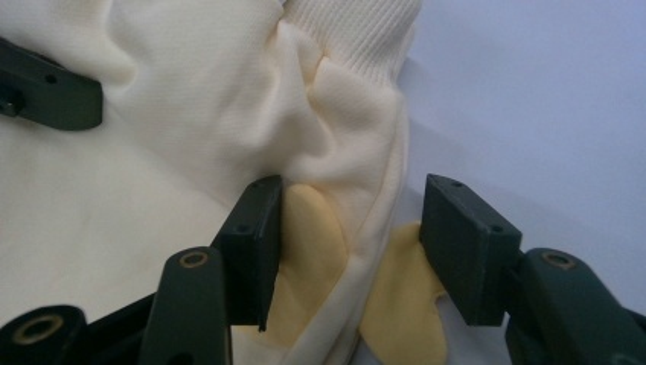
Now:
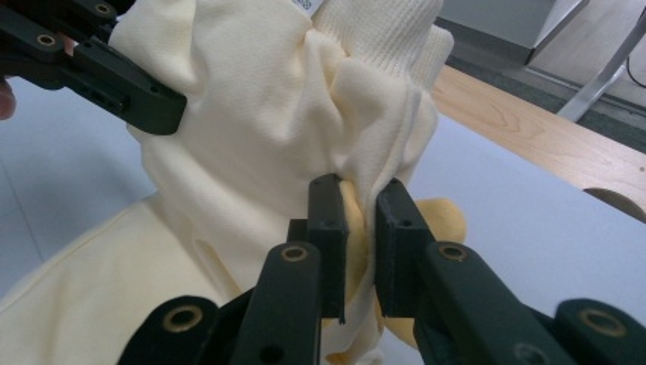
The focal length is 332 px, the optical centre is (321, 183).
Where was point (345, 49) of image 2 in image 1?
moved
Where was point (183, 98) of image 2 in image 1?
moved
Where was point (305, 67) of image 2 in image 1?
moved
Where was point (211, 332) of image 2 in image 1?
on the gripper
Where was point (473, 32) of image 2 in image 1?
out of view
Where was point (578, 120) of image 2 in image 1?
out of view
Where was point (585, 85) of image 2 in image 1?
out of view
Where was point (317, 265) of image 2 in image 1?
on the gripper
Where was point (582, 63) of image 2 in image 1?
out of view
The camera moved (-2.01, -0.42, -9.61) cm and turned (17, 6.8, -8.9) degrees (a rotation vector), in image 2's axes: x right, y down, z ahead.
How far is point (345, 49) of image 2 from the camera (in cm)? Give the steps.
In image 1: it moved, so can't triangulate
Depth by eye ≈ 9.8 cm
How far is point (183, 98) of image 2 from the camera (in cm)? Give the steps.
In image 1: it moved, so can't triangulate
Depth by eye ≈ 11.5 cm
